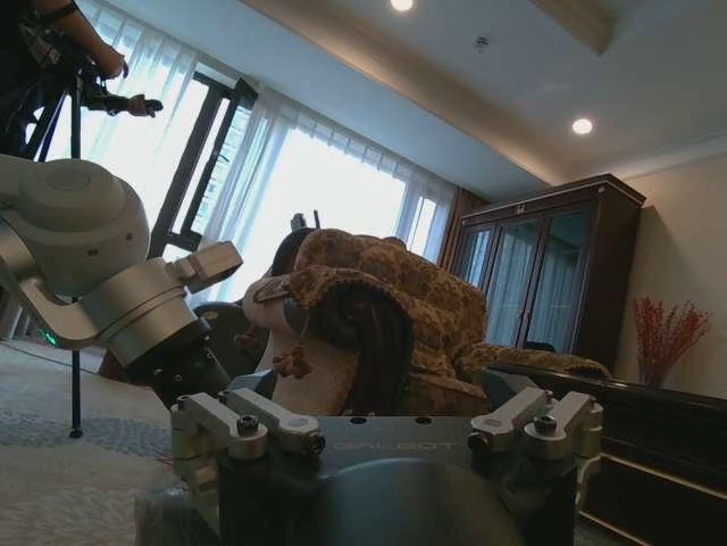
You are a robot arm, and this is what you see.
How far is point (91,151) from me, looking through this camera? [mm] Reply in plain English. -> Point (91,151) has a depth from the camera of 3360 millimetres.
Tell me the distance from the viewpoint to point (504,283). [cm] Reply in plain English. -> Point (504,283) has a depth from the camera of 372.4 centimetres.
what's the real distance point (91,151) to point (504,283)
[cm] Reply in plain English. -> The estimated distance from point (504,283) to point (91,151) is 342.3 centimetres.
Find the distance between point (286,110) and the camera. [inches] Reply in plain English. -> The range from the camera to point (286,110) is 154.7 inches.
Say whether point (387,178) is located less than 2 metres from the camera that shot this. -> no
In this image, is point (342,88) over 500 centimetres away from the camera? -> no
